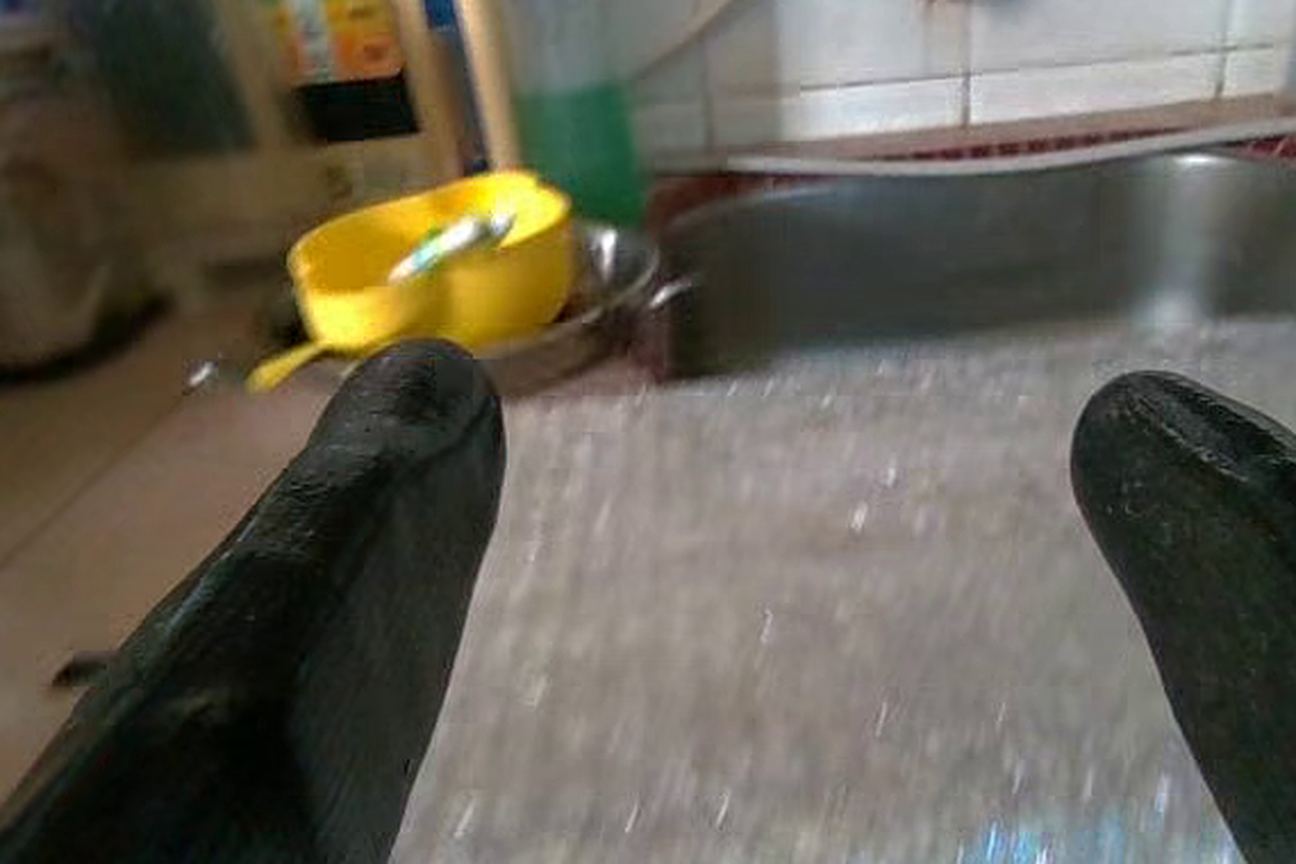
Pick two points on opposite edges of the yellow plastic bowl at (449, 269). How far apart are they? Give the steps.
Real size ≈ 10.0 cm
Opposite edges: (303, 312), (570, 235)
Apparent size = √((570 - 303)² + (312 - 235)²) = 278 px
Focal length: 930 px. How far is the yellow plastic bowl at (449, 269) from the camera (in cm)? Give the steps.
Distance = focal length × real size / apparent size = 930 × 10.0 / 278 = 33.5 cm
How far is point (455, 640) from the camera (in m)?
0.090
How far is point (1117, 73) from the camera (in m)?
0.686
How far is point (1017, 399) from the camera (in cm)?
27.9
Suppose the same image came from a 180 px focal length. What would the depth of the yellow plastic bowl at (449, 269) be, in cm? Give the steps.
Distance = focal length × real size / apparent size = 180 × 10.0 / 278 = 6.5 cm
